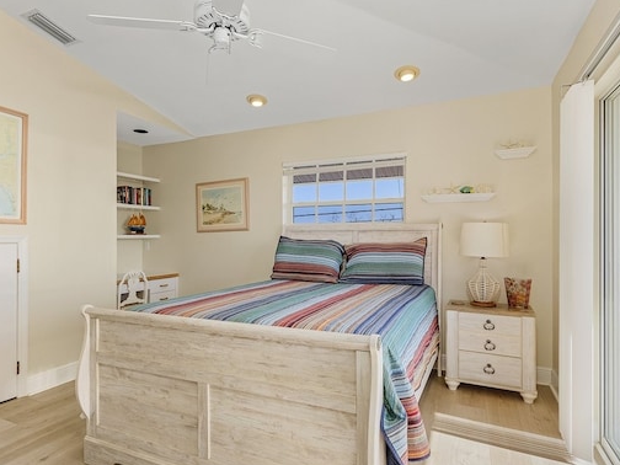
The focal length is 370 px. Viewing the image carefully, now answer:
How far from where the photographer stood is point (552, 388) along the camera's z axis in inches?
110

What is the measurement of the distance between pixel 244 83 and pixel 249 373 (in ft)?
8.69

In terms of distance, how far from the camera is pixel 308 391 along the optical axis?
54.8 inches

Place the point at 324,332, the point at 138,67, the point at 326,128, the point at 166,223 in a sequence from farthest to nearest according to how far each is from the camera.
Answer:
the point at 166,223, the point at 326,128, the point at 138,67, the point at 324,332

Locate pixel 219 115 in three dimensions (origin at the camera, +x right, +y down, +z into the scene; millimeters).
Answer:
(-955, -1232, 3860)

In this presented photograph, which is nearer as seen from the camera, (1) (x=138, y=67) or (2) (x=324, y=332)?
(2) (x=324, y=332)

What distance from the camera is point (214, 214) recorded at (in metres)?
4.24

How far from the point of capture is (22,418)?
7.69 ft

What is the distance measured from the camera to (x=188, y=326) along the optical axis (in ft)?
5.25

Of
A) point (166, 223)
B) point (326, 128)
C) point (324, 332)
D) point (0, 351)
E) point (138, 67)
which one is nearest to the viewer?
point (324, 332)

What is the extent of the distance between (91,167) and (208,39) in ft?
5.04

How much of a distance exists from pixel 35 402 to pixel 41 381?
0.84 ft

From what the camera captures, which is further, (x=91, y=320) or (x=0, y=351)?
(x=0, y=351)

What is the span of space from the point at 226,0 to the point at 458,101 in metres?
2.24

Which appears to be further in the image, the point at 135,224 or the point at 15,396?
the point at 135,224

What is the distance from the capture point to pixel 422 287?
294 centimetres

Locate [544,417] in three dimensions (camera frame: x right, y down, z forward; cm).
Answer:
(150, 119, 237)

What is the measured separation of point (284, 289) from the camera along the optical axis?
2.63m

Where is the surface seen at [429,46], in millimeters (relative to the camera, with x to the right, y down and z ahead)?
(853, -1329, 2663)

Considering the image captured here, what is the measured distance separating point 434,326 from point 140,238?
3387 mm

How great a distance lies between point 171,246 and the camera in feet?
14.8

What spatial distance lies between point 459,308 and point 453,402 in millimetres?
674

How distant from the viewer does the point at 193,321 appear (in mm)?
1589
